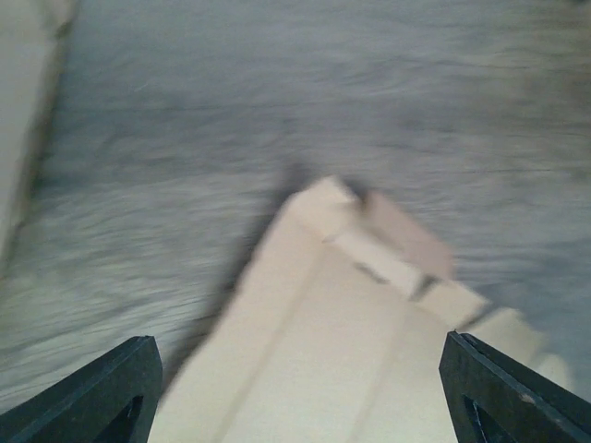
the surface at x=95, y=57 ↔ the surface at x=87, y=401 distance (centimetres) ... 26.1
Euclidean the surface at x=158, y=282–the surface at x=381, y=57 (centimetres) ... 28.3
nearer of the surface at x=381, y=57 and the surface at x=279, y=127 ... surface at x=279, y=127
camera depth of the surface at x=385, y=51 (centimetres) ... 34.8
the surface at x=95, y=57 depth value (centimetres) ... 25.2
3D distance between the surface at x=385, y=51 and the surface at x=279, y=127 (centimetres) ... 14.5
